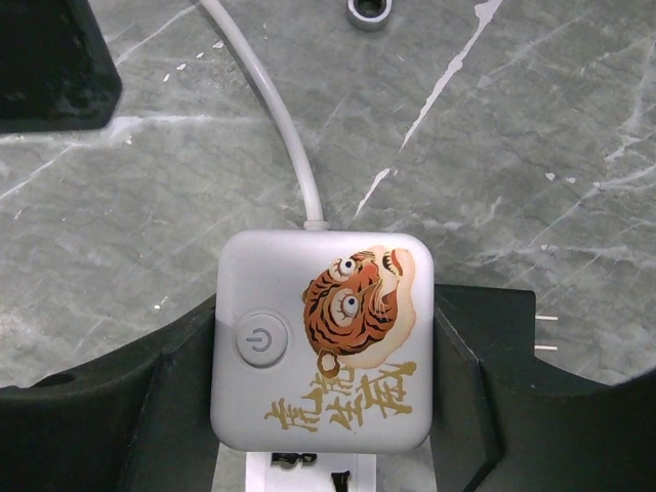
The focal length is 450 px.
(1) distance from camera to the grey cube socket @ column 324, row 338?
[A] 2.7 inches
[B] 1.7 inches
[C] 4.3 inches
[D] 7.0 inches
Solution: C
(2) distance from camera to the white printed label @ column 311, row 466?
[A] 16.8 inches
[B] 10.5 inches
[C] 6.5 inches
Solution: C
(3) distance from camera to the plug @ column 505, row 317?
[A] 11.2 inches
[B] 7.0 inches
[C] 4.4 inches
Solution: B
(4) distance from camera to the spot at column 93, row 172?
[A] 8.1 inches
[B] 4.4 inches
[C] 2.4 inches
Solution: A
(5) distance from camera to the spot at column 485, row 174?
[A] 31.9 inches
[B] 8.3 inches
[C] 16.3 inches
[D] 62.4 inches
Solution: B
(6) distance from camera to the spot at column 582, row 272?
[A] 23.5 inches
[B] 4.8 inches
[C] 13.9 inches
[D] 8.2 inches
Solution: D
